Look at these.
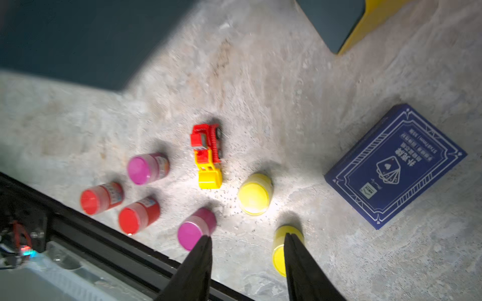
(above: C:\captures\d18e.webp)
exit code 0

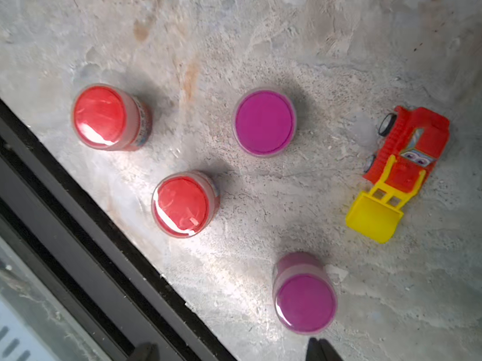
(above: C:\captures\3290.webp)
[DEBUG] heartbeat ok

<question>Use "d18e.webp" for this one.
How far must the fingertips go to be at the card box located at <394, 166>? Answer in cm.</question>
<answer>14.6 cm</answer>
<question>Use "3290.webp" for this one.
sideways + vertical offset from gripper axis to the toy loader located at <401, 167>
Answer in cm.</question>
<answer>right by 9.1 cm; up by 2.9 cm</answer>
